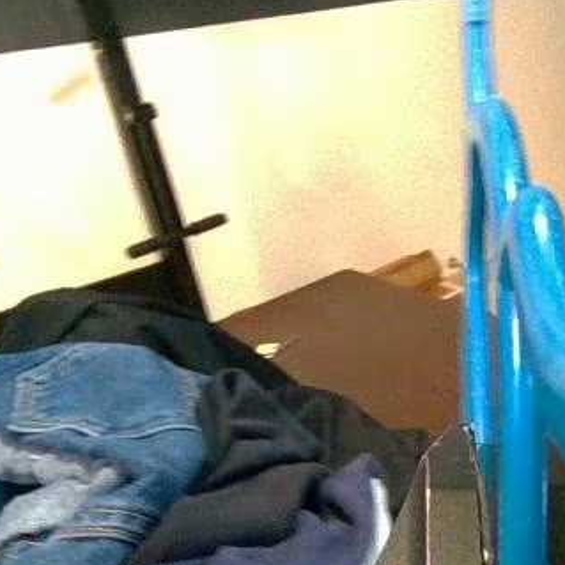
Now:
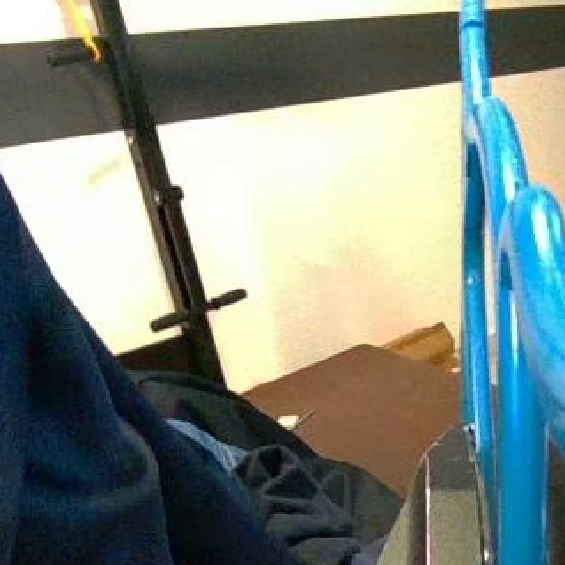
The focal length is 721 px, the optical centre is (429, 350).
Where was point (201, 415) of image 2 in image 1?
[164, 341]
